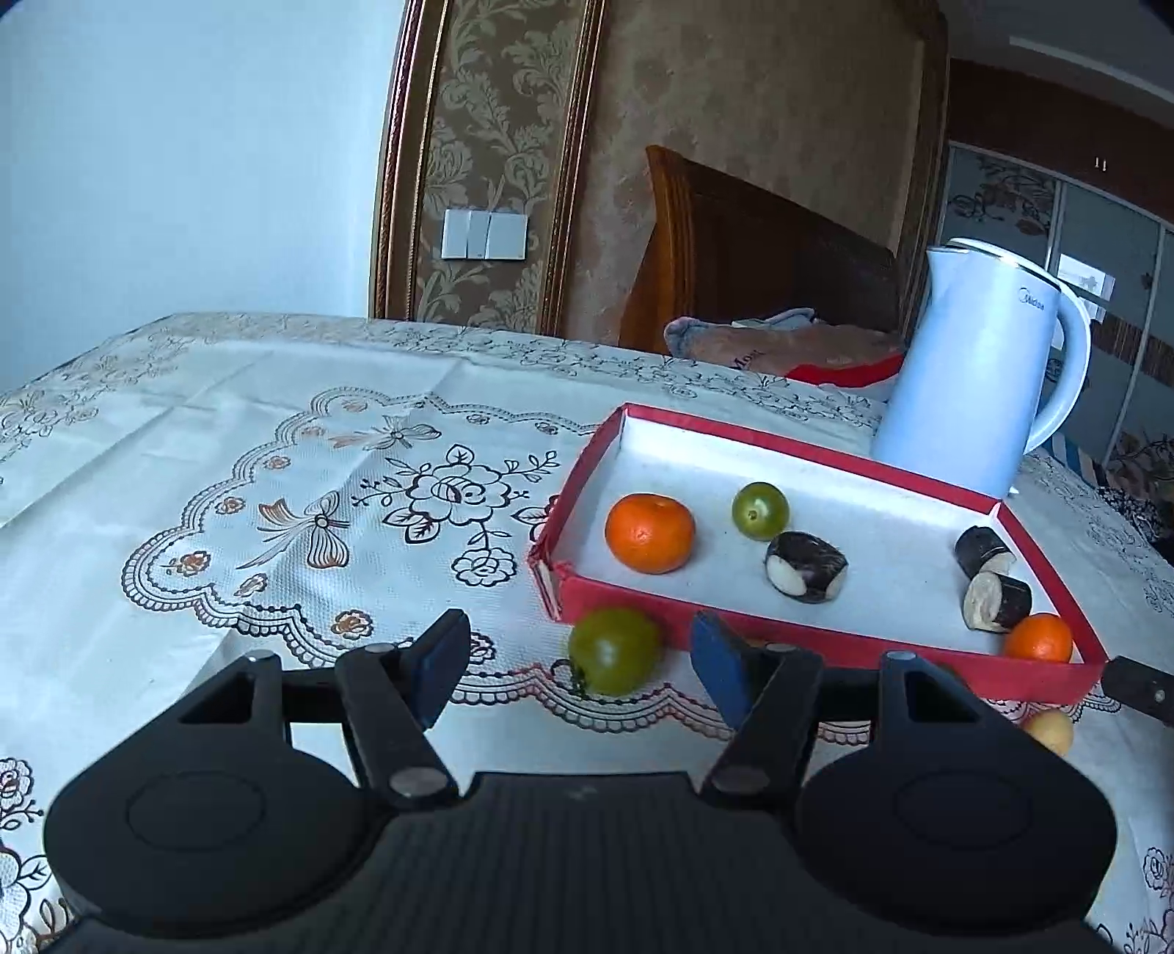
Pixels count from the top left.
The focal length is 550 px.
The breadth of the green fruit at [613, 647] is about 3.3 cm.
The orange at [650, 531] has a width of 4.3 cm.
